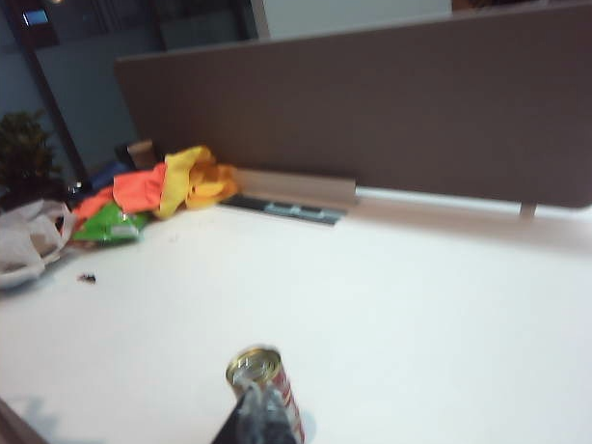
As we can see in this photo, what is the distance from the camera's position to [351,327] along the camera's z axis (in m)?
0.59

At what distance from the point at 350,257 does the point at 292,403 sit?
357mm

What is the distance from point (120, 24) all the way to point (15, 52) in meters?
0.89

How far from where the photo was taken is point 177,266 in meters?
0.84

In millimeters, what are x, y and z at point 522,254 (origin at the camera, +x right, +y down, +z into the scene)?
(344, 49, 664)

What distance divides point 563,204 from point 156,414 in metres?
0.68

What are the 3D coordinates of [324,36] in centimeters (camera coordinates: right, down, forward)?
(5.1, -33.0, 78.1)

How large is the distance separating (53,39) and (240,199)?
3.41m

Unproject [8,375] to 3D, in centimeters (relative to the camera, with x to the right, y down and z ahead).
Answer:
(-41.9, 22.4, 64.7)

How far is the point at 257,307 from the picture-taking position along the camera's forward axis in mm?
677

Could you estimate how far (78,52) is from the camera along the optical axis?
372.5 cm

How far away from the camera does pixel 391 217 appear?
0.85 m

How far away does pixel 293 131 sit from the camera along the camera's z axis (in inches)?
37.23

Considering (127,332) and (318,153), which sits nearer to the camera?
(127,332)

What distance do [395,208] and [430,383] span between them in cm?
44.3

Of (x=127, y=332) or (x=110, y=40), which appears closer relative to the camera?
(x=127, y=332)

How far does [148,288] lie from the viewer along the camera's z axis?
789mm

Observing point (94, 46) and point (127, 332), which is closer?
point (127, 332)

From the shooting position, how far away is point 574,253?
64.1 cm

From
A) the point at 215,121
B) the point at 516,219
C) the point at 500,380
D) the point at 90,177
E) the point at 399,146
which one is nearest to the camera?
the point at 500,380

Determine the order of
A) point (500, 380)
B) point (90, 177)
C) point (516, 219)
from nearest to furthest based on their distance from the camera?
point (500, 380), point (516, 219), point (90, 177)

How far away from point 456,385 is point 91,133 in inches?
160.46

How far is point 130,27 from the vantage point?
3.98 m
